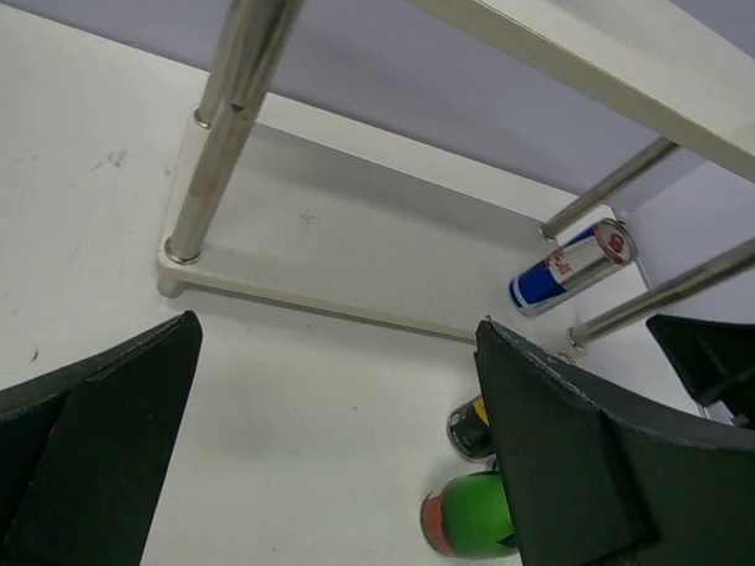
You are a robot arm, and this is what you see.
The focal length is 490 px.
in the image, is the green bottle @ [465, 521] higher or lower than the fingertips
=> Lower
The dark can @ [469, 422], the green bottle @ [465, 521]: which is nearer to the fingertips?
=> The green bottle
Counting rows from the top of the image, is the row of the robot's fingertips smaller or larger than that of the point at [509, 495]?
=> Smaller
